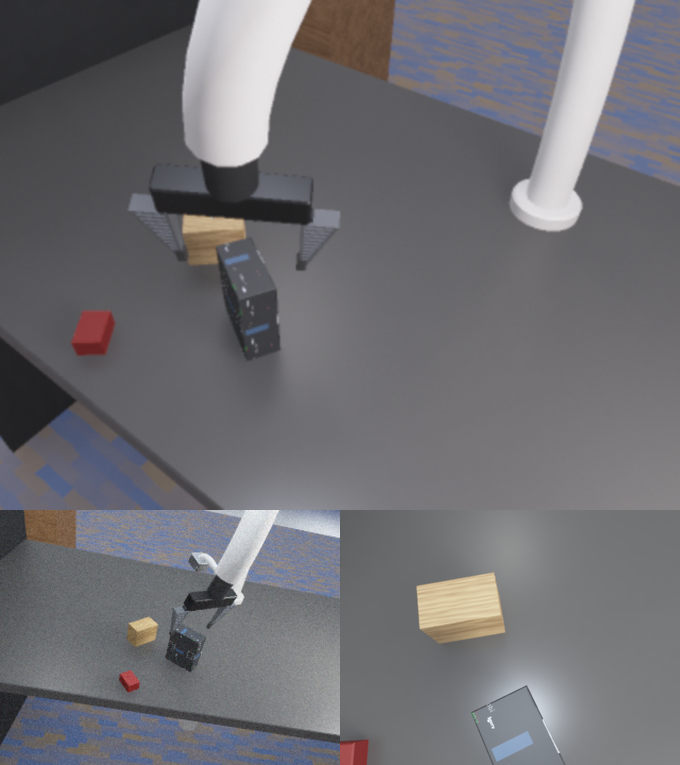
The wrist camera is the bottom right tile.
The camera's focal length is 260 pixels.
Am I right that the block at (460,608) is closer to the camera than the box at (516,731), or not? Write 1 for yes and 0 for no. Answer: 0
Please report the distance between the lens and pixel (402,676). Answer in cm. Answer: Around 25.6 centimetres.
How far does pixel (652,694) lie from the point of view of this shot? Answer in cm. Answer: Around 23.9 centimetres.
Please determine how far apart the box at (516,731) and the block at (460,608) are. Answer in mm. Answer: Around 112 millimetres.
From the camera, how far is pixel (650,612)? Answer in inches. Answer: Around 10.2 inches.
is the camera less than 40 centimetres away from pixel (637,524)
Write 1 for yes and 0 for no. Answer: 1
